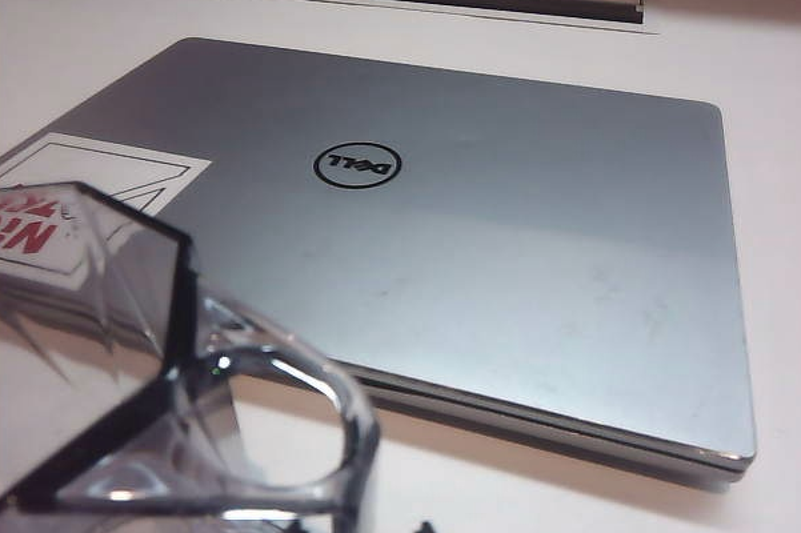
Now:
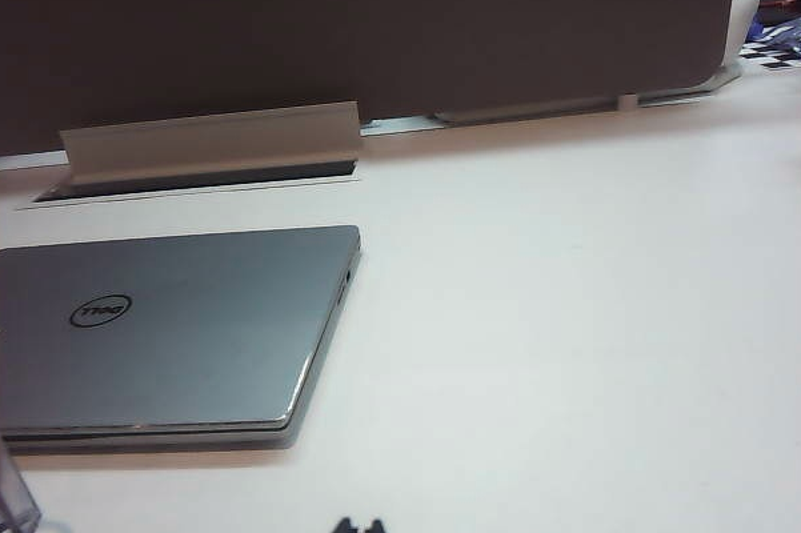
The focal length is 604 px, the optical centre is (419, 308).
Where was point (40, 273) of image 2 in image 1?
[251, 84]
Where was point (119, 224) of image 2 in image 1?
[327, 34]
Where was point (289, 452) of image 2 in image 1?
[726, 502]
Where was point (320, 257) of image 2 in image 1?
[678, 147]
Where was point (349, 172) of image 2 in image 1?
[636, 20]
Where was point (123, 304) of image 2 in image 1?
[389, 161]
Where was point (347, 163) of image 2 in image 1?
[626, 7]
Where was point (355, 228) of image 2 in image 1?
[715, 110]
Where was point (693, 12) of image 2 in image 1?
out of view
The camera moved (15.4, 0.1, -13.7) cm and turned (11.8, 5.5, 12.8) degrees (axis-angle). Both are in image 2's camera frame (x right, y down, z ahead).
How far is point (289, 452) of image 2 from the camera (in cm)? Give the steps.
Same point in image 1: (726, 502)
Lens distortion: small
Corrected for the turn = (726, 502) rotated by (-11.8, -5.5, -12.8) degrees = (727, 565)
Parallax in x = 727 − 289 = 438 px
Pixels from centre = 727 − 419 = 308 px
Depth = (focal length × move right − pixels from centre × move ahead) / parallax = (604 × 15.4 − 308 × (-13.7)) / 438 = (9301.6 − (-4219.6)) / 438 = 13521.2 / 438 = 30.9 cm
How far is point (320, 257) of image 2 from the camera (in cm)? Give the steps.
Same point in image 1: (678, 147)
Lens distortion: small
Corrected for the turn = (678, 147) rotated by (-11.8, -5.5, -12.8) degrees = (578, 234)
Parallax in x = 578 − 320 = 258 px
Pixels from centre = 578 − 419 = 159 px
Depth = (focal length × move right − pixels from centre × move ahead) / parallax = (604 × 15.4 − 159 × (-13.7)) / 258 = (9301.6 − (-2178.3)) / 258 = 11479.9 / 258 = 44.5 cm
